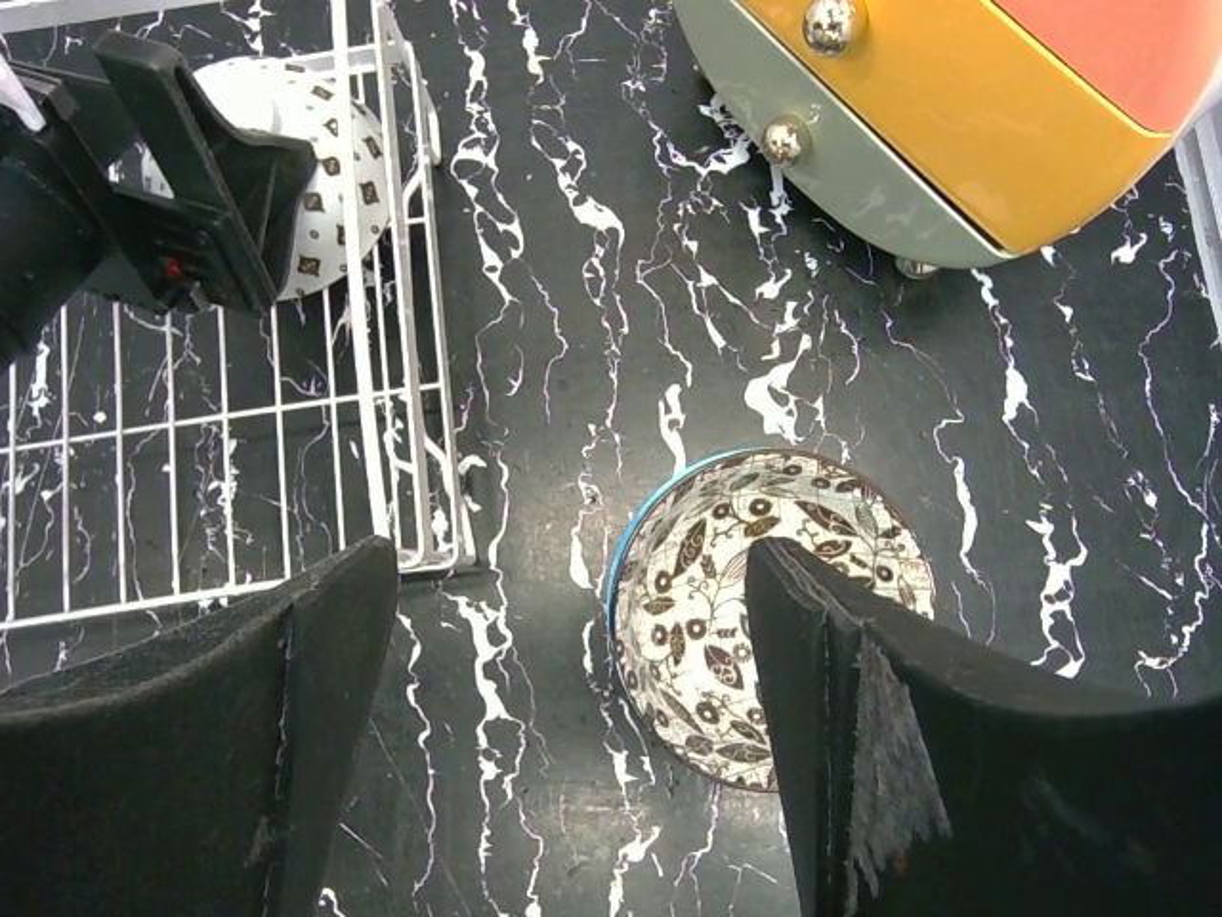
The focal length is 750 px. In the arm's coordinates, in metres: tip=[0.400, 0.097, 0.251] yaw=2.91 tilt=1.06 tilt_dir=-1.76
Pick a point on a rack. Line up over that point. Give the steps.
Rack: at (193, 457)
Spot straight below the gripper: (607, 571)
Error right in the picture ≈ -0.230 m
Error up in the picture ≈ 0.067 m
Picture right, in the arm's axes = (cos(yaw), sin(yaw)) = (cos(2.91), sin(2.91)) = (-0.973, 0.230)
Picture up, in the arm's axes = (-sin(yaw), cos(yaw)) = (-0.230, -0.973)
Move = error right * picture right + error up * picture up = -0.230 * (-0.973, 0.230) + 0.067 * (-0.230, -0.973) = (0.208, -0.118) m
Goal = tip + move = (0.400, 0.097) + (0.208, -0.118) = (0.608, -0.021) m
Length of the move = sqrt(0.208^2 + (-0.118)^2) = 0.239 m
Lined up before moving (within 0.02 m)? 0.239 >= 0.02, so no
